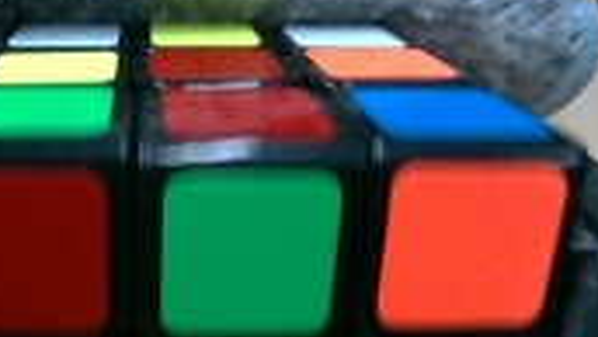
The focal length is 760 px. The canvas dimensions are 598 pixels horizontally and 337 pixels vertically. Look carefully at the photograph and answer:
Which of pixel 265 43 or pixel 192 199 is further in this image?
pixel 265 43

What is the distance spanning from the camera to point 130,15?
0.351 feet

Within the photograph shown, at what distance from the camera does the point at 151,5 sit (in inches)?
4.25

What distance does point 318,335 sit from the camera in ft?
0.244

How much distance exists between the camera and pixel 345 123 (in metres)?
0.072

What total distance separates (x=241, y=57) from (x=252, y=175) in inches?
1.00

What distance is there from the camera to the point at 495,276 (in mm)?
75

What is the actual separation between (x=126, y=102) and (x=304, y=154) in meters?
0.019

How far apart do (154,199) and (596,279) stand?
44mm

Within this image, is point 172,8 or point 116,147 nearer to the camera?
point 116,147

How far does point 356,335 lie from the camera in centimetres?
7.5

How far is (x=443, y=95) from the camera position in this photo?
3.21 inches

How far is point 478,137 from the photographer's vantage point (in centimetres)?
7.2

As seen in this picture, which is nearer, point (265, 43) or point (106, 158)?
point (106, 158)

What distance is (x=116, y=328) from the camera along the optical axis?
71 mm

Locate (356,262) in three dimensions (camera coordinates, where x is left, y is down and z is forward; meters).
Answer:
(-0.005, 0.009, 0.072)

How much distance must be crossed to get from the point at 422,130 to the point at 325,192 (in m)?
0.011

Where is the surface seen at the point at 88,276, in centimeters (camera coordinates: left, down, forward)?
(2.0, 1.0, 6.9)

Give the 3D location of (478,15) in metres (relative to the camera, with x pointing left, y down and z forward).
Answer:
(-0.026, -0.023, 0.119)

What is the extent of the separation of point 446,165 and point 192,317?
2.7 cm

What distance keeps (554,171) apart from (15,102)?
0.167ft
